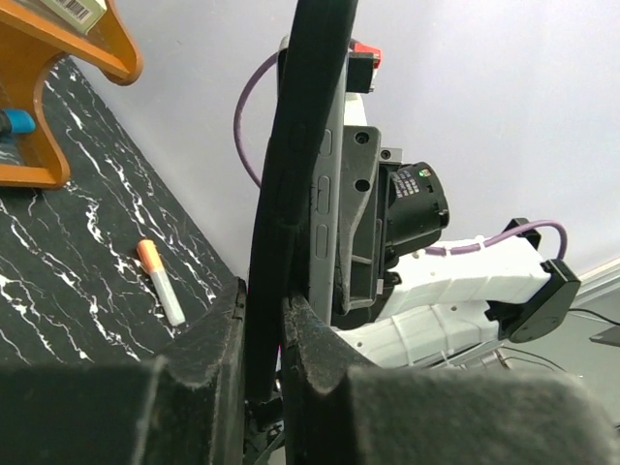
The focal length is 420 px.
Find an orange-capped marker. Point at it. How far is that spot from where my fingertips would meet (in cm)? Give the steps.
Where the fingertips would meet: at (263, 286), depth ≈ 14.9 cm
Orange-capped marker: at (148, 254), depth ≈ 54.2 cm
Ahead = object depth - fingertip depth = 54.2 - 14.9 = 39.3 cm
Right of the fingertips ≈ -15.5 cm
Down from the fingertips ≈ 0.5 cm
Distance = sqrt(ahead^2 + right^2 + down^2) = sqrt(39.3^2 + (-15.5)^2 + 0.5^2) = 42.2 cm
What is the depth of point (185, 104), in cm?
71.1
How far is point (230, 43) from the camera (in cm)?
67.0
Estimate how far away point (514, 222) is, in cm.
46.5
